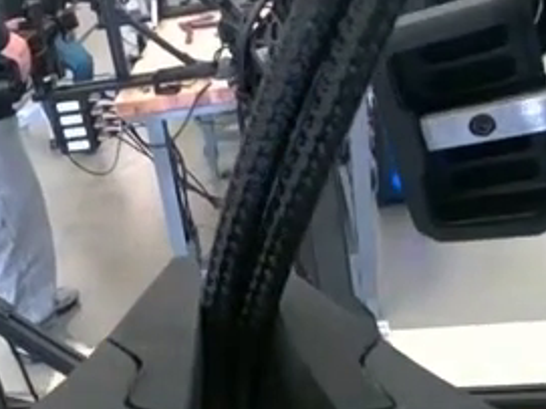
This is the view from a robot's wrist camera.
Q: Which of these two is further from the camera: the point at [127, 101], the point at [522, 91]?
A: the point at [127, 101]
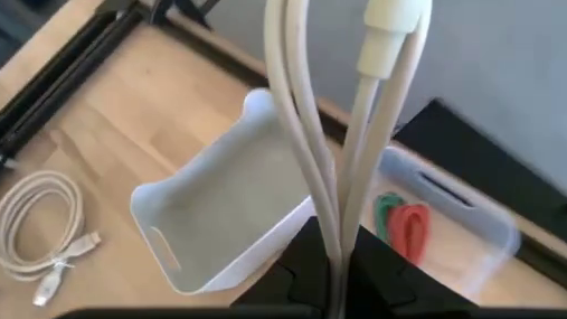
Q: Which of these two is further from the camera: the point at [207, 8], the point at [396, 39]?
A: the point at [207, 8]
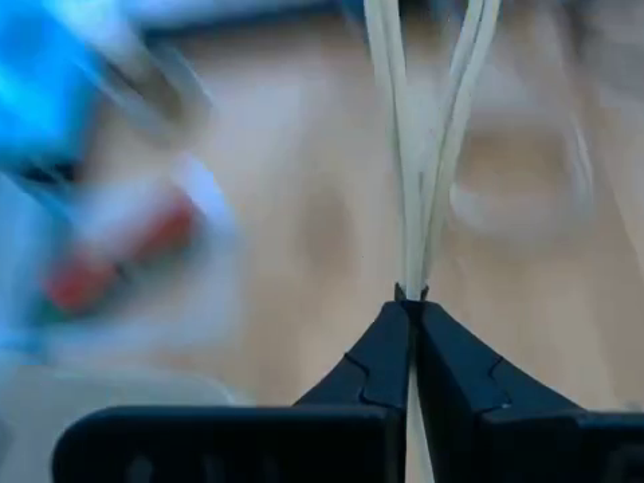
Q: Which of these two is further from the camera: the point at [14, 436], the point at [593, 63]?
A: the point at [593, 63]
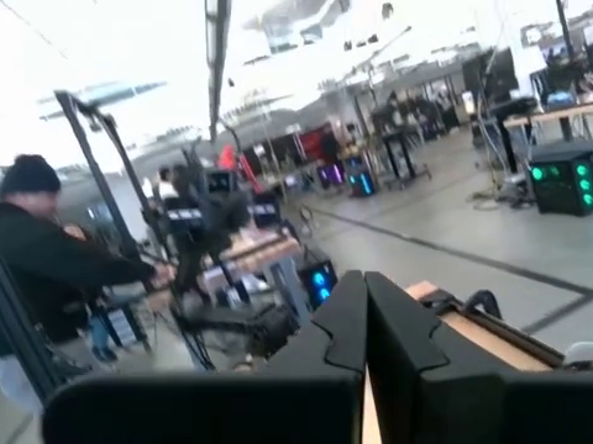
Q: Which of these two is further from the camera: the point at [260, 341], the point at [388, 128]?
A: the point at [388, 128]
